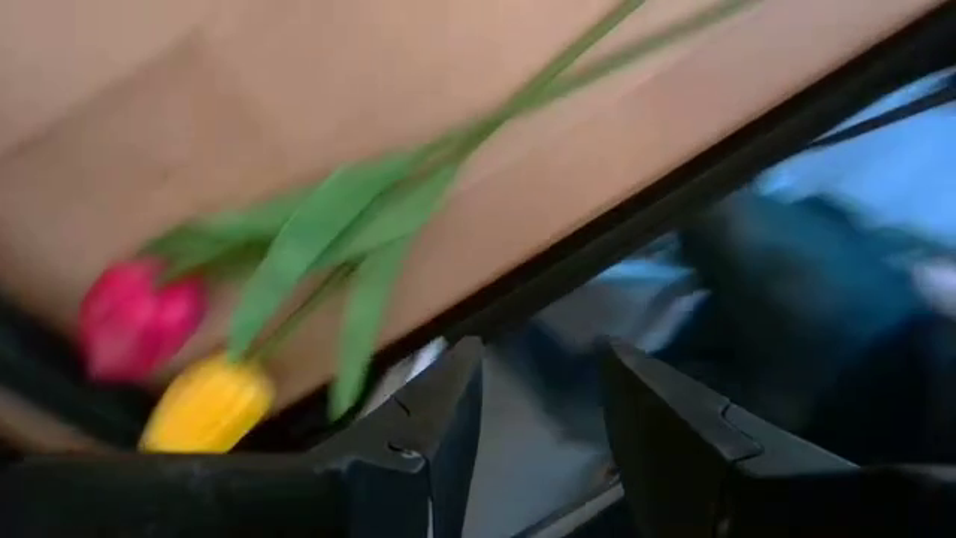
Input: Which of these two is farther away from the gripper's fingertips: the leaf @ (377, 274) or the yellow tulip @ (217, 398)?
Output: yellow tulip
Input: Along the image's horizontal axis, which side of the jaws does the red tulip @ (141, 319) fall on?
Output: left
